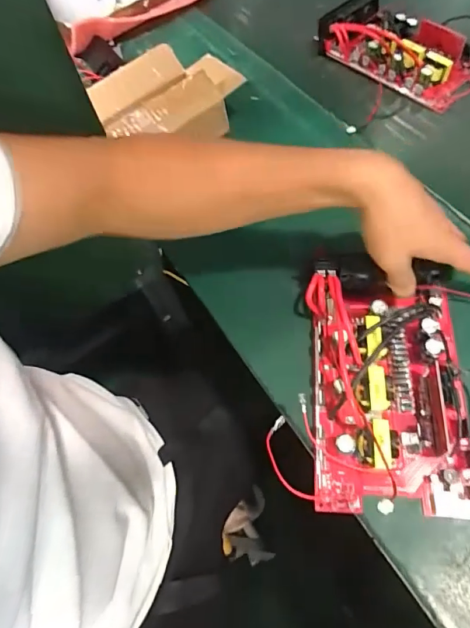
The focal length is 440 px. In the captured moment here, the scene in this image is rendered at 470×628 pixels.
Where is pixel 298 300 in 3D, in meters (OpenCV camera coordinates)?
(0.066, -0.016, 0.444)

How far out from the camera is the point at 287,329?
440mm

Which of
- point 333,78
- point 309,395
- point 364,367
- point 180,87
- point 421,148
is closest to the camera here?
point 364,367

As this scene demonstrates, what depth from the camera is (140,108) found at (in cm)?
50.5

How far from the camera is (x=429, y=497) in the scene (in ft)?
1.140

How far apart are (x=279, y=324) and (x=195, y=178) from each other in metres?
0.173

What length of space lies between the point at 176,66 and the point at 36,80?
237 mm

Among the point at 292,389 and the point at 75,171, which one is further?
the point at 292,389

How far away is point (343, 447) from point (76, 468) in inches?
8.48

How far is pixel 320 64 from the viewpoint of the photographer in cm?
63.4

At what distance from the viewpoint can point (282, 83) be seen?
1.925ft

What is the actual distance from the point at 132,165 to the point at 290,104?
340mm

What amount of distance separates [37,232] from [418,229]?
0.959ft

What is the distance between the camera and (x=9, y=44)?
347mm

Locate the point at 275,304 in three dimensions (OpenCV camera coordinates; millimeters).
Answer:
(44, -12, 448)

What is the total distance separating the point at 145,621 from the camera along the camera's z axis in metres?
0.461

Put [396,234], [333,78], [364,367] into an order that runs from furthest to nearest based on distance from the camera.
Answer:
[333,78]
[364,367]
[396,234]

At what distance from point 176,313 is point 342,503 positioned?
450 millimetres

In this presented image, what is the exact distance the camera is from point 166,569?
0.487 m

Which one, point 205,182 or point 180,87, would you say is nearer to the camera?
point 205,182

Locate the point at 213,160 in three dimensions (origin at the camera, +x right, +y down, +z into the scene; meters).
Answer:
(-0.015, -0.120, 0.333)

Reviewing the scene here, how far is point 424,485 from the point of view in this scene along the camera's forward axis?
35.1 cm
